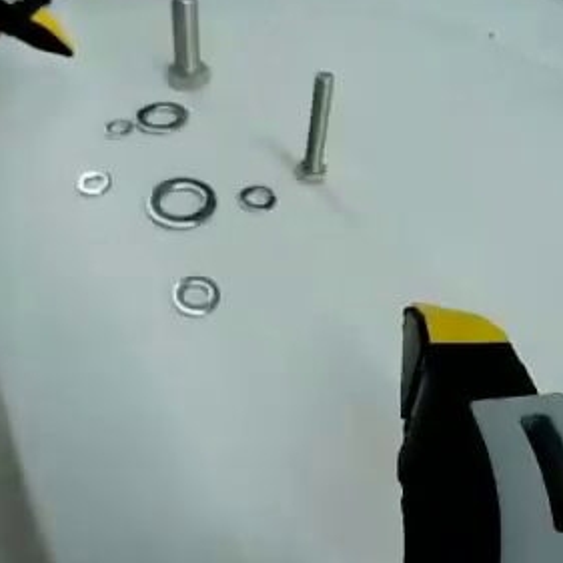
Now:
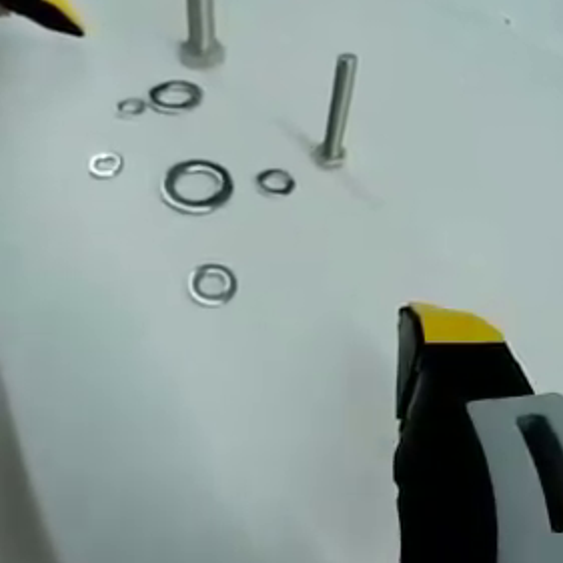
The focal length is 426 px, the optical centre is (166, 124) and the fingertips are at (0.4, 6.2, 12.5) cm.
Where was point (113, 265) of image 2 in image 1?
[102, 278]
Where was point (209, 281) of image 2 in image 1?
[193, 292]
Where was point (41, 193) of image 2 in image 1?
[32, 210]
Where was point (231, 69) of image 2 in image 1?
[216, 89]
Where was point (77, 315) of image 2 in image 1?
[69, 325]
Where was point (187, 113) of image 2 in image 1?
[173, 132]
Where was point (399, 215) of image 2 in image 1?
[379, 227]
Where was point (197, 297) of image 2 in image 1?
[182, 308]
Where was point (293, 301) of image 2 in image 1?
[275, 310]
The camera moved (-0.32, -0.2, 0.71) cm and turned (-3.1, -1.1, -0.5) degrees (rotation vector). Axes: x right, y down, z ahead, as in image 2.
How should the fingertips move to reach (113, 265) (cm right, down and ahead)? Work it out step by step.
In image 1: (102, 278)
Lens distortion: too large to triangulate
Depth by eye ≈ 17.2 cm
Right of the camera ≈ -2.3 cm
Down from the camera ≈ 5.9 cm
Offset = (right, down, depth) − fingertips = (-2.3, 5.9, 17.2) − (0.4, 6.2, 12.5) = (-2.7, -0.3, 4.7) cm
Between the fingers? no
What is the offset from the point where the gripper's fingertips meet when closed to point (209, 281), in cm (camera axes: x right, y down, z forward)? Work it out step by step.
In image 1: (193, 292)
Lens distortion: too large to triangulate
Depth by eye ≈ 16.2 cm
Right of the camera ≈ 1.7 cm
Down from the camera ≈ 6.3 cm
Offset = (right, down, depth) − fingertips = (1.7, 6.3, 16.2) − (0.4, 6.2, 12.5) = (1.3, 0.1, 3.7) cm
Between the fingers? no
